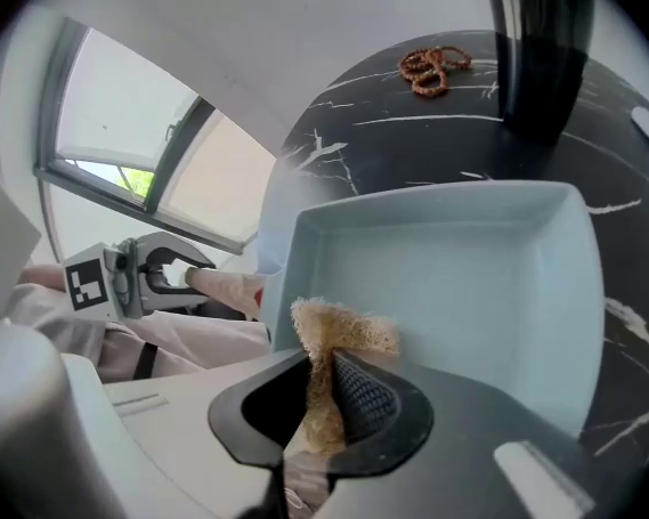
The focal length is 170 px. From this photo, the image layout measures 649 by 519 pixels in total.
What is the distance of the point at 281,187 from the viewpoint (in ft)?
0.803

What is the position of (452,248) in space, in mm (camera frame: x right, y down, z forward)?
(87, -8, 102)

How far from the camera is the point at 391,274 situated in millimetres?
121

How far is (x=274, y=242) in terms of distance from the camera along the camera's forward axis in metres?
0.216

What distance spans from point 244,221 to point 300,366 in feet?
4.363

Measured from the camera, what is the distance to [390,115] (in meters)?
0.169

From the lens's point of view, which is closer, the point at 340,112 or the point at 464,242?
the point at 464,242

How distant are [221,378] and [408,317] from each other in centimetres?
11.3

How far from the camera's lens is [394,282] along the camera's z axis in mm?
119

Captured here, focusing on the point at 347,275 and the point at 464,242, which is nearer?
the point at 464,242

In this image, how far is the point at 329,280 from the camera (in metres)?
0.149

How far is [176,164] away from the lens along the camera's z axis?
721 mm

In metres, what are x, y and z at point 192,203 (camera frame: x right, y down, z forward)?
(-0.881, -0.379, 0.956)

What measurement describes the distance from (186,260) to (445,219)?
0.276 meters

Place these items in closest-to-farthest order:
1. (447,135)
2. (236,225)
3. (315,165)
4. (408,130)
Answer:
(447,135) < (408,130) < (315,165) < (236,225)

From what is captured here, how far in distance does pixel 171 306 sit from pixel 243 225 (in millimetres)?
1204

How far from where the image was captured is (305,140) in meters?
0.251

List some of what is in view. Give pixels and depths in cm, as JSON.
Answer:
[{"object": "pan floor", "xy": [470, 284], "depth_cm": 9.1}]
